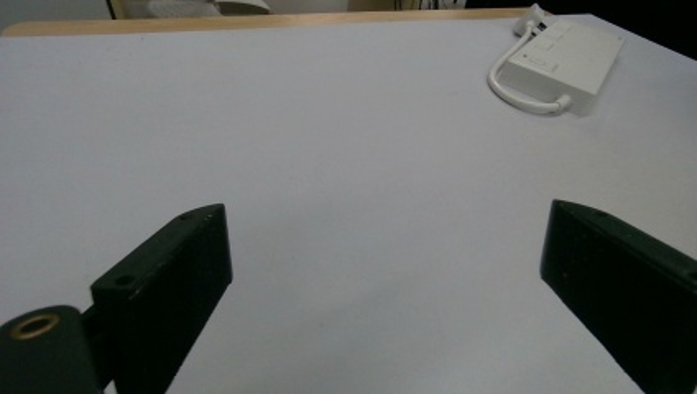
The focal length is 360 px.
How far do you reckon the spot at column 132, row 225 is from the power strip located at column 567, row 63 in m? ~0.410 m
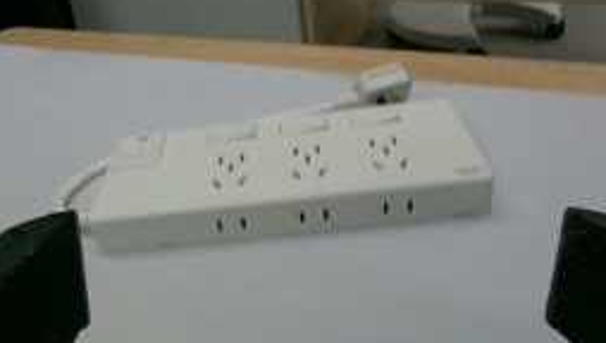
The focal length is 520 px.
How far do you reckon the power strip located at column 299, row 179 is from the spot at column 165, row 153 in m? ~0.088 m
